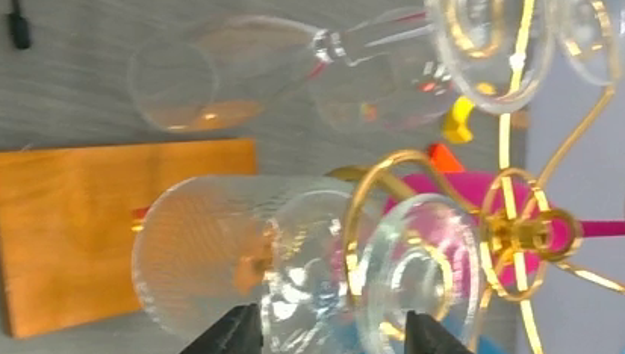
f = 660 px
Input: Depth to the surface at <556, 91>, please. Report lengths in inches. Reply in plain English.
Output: Relative to the camera, the surface at <556, 91> sits at a depth of 36.7in.
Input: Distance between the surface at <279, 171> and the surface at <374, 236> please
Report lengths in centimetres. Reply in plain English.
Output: The distance of the surface at <279, 171> from the surface at <374, 236> is about 42.3cm.
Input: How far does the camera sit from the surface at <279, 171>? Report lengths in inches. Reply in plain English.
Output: From the lens, the surface at <279, 171> is about 23.7in away.
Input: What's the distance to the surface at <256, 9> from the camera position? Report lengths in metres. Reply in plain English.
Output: The range from the camera to the surface at <256, 9> is 0.597m.
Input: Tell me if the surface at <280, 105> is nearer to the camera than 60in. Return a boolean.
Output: true
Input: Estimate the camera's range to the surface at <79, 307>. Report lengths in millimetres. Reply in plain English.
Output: Relative to the camera, the surface at <79, 307> sits at a depth of 446mm.
